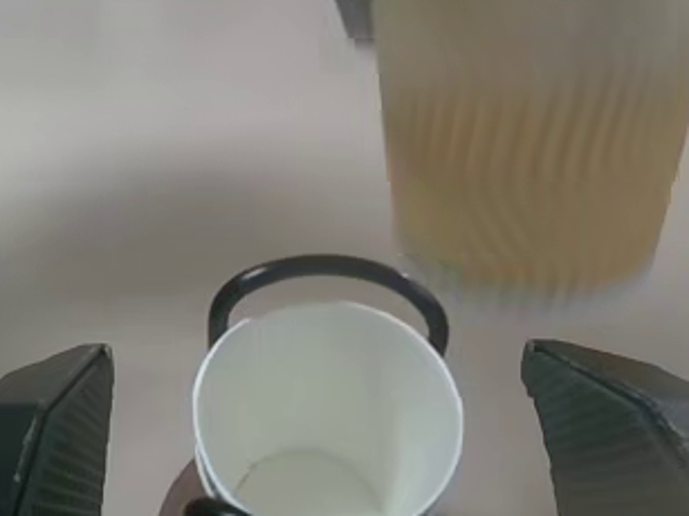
Q1. Tell me how far into the scene the point at column 517, row 25 sits, measured from the camera. In cm, please. Just the number.
A1. 13.4

Q2. is the point at column 373, row 418 nearer to camera compared to the point at column 537, row 63
A2. nope

Q3. How far away from the viewer does the point at column 3, row 344 sit, in cm? Just the number.
A3. 34.8

Q4. is the point at column 418, row 97 closer than 6.1 centimetres to the camera
A4. nope

Q5. From where this photo was taken, how far away is the point at column 669, row 131, in cm? Just the number.
A5. 15.1

Q6. From the camera, how far is the point at column 575, row 416, in cm? Just the number.
A6. 9.3

Q7. Find the distance between the point at column 517, row 25 and the point at column 575, row 416. In cm, please. Just the number.
A7. 6.4

